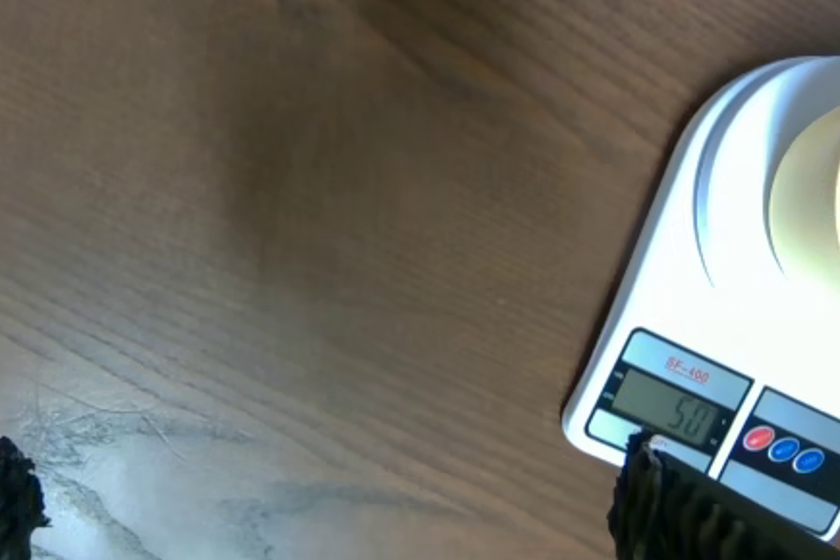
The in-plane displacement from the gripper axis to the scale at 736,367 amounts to 187 mm to the right and 95 mm down.
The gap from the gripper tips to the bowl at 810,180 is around 250 mm.
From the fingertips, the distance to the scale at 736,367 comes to 267 mm.
